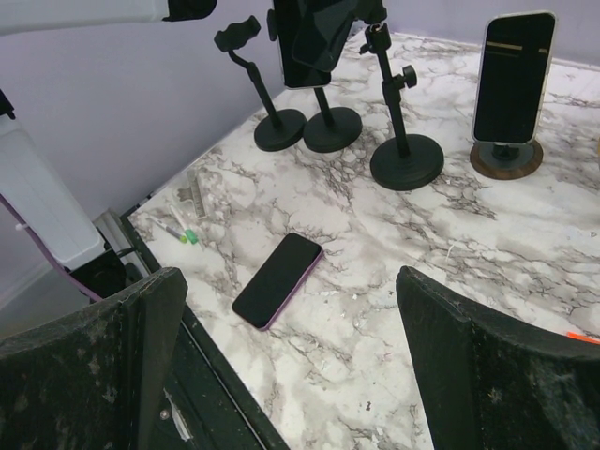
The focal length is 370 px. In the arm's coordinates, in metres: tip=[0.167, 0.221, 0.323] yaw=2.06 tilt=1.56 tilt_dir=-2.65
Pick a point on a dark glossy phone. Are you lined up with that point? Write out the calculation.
Dark glossy phone: at (288, 266)
Going straight down, the gripper lands at: (391, 429)
Error right in the picture ≈ -0.112 m
Error up in the picture ≈ 0.217 m
Picture right, in the arm's axes = (cos(yaw), sin(yaw)) = (cos(2.06), sin(2.06)) = (-0.470, 0.883)
Picture up, in the arm's axes = (-sin(yaw), cos(yaw)) = (-0.883, -0.470)
Move = error right · picture right + error up · picture up = -0.112 · (-0.470, 0.883) + 0.217 · (-0.883, -0.470) = (-0.139, -0.201) m
Target = tip + move = (0.167, 0.221) + (-0.139, -0.201) = (0.028, 0.020) m
Distance to move = √((-0.139)² + (-0.201)²) = 0.244 m
Lined up (within 0.02 m)? 0.244 ≥ 0.02, so no
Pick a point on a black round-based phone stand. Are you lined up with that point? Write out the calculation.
Black round-based phone stand: at (413, 171)
Going straight down, the gripper lands at: (391, 429)
Error right in the picture ≈ 0.090 m
Error up in the picture ≈ 0.336 m
Picture right, in the arm's axes = (cos(yaw), sin(yaw)) = (cos(2.06), sin(2.06)) = (-0.470, 0.883)
Picture up, in the arm's axes = (-sin(yaw), cos(yaw)) = (-0.883, -0.470)
Move = error right · picture right + error up · picture up = 0.090 · (-0.470, 0.883) + 0.336 · (-0.883, -0.470) = (-0.339, -0.078) m
Target = tip + move = (0.167, 0.221) + (-0.339, -0.078) = (-0.172, 0.143) m
Distance to move = √((-0.339)² + (-0.078)²) = 0.348 m
Lined up (within 0.02 m)? 0.348 ≥ 0.02, so no
